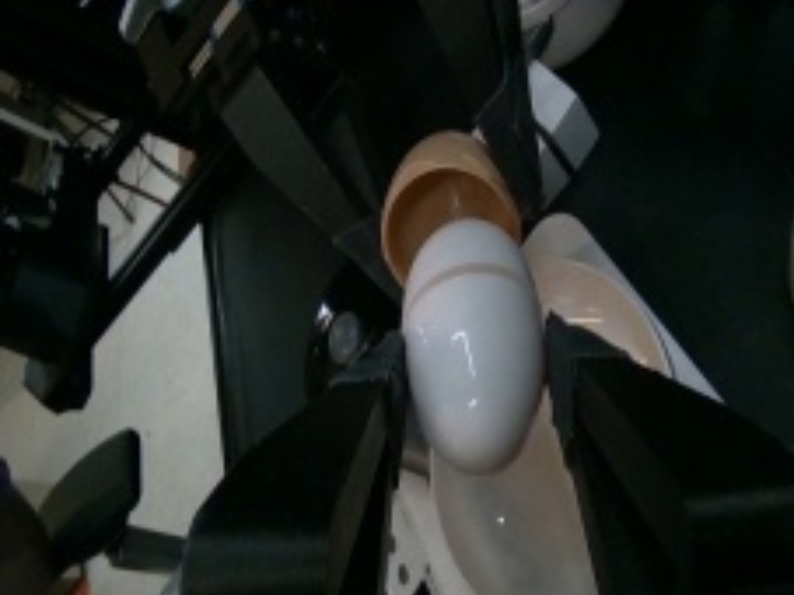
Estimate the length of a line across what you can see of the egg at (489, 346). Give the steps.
True size ≈ 3.2 cm
Opposite edges: (407, 346), (540, 346)
Size in the image = 540 - 407 = 133 px
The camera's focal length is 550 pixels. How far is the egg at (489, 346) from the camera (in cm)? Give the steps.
Distance from the camera = focal length · true size / size in the image = 550 · 3.2 / 133 = 13.2 cm
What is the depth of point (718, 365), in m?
0.24
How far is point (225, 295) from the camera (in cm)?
46.4
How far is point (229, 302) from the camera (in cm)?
45.9
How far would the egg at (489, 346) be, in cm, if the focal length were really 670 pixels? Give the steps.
Distance from the camera = focal length · true size / size in the image = 670 · 3.2 / 133 = 16.1 cm
